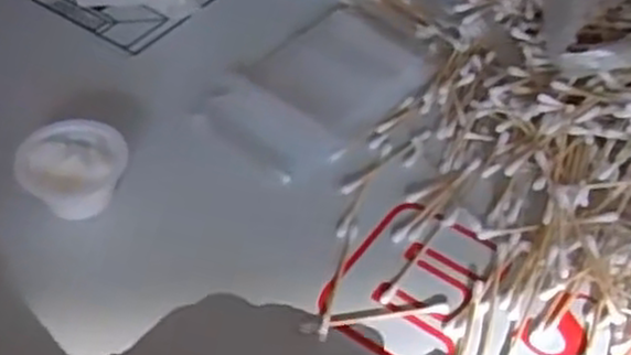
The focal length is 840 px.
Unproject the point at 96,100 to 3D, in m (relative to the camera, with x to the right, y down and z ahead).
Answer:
(-0.130, -0.045, 0.500)

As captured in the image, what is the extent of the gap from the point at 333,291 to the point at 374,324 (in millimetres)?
26

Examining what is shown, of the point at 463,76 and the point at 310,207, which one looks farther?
the point at 463,76

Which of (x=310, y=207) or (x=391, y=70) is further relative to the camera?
(x=391, y=70)

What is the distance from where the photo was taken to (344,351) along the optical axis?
392 mm

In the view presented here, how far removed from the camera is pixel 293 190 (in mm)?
454

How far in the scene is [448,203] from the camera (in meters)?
0.45

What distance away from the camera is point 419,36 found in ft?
1.78

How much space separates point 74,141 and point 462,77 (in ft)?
0.74

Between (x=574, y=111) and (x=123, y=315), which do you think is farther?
(x=574, y=111)

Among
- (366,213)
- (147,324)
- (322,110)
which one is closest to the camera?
(147,324)

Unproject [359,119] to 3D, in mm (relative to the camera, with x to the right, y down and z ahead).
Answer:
(25, -34, 490)

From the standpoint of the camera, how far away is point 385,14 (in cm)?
56.0

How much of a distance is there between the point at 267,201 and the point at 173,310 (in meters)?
0.08

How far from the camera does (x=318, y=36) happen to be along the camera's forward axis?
1.749 ft

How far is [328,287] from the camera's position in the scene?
41.2cm

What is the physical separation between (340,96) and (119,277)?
0.555 ft

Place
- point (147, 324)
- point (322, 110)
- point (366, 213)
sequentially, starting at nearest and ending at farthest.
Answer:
point (147, 324) → point (366, 213) → point (322, 110)

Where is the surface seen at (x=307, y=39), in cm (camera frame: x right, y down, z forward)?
(-0.5, -8.7, 53.0)

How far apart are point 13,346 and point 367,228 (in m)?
0.18

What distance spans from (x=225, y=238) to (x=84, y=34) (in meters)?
0.19

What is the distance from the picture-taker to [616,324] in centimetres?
40.3

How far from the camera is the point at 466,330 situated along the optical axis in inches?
15.72
